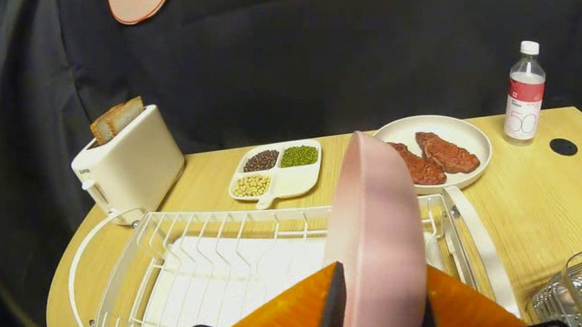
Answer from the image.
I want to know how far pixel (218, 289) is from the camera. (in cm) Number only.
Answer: 31.8
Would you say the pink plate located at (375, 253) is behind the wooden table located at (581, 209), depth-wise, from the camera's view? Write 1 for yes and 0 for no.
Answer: 0
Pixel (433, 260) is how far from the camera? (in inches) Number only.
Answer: 10.4
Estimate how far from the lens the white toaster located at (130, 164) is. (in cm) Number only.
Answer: 43.4
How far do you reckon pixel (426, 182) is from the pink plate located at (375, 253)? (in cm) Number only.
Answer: 30.6
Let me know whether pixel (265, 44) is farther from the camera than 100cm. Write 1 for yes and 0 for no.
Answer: 0
